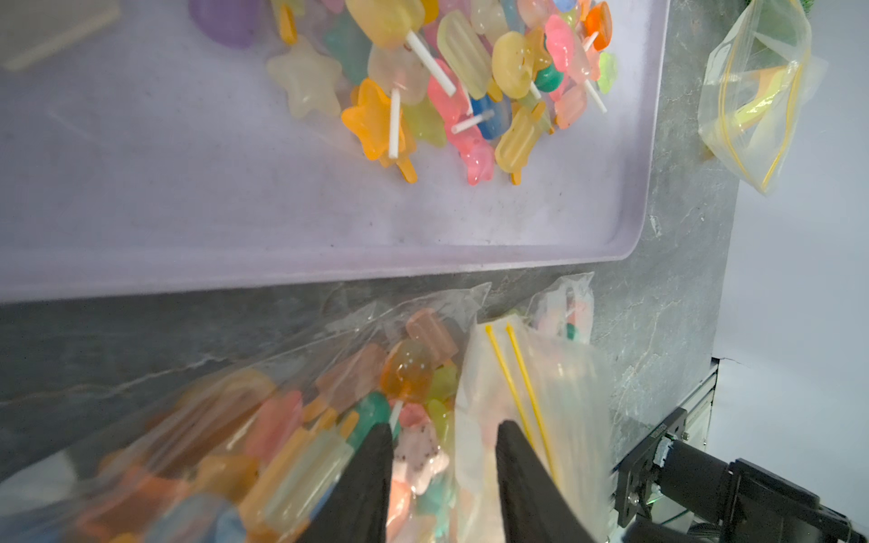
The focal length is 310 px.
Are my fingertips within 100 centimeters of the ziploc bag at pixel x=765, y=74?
Yes.

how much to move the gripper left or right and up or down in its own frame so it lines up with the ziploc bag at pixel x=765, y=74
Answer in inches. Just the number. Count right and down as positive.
[11.9, -4.4]

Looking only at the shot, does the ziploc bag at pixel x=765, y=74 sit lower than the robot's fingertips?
No.

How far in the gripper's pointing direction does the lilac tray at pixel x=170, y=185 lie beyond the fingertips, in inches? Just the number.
0.6

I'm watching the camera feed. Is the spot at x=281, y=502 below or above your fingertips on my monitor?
Below.

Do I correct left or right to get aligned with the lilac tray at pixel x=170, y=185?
left

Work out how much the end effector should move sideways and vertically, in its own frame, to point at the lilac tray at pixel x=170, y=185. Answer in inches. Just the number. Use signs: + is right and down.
[-2.7, -2.8]

